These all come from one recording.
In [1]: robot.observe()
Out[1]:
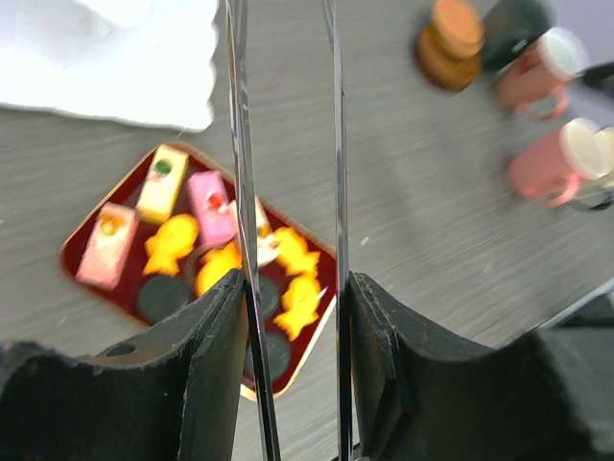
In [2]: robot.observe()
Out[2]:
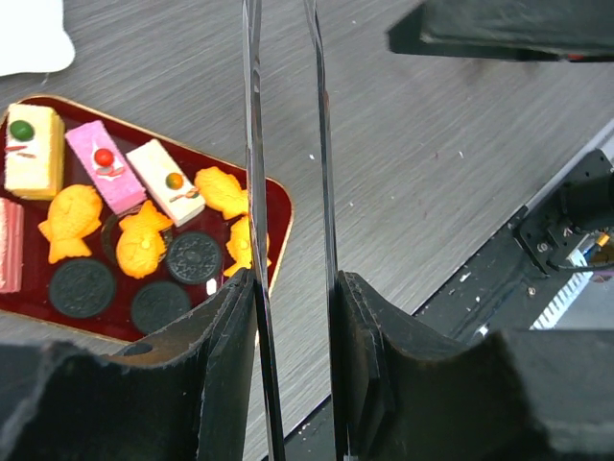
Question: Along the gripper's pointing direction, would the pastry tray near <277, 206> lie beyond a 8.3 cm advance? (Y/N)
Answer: Y.

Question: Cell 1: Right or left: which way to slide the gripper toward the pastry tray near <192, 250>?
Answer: left

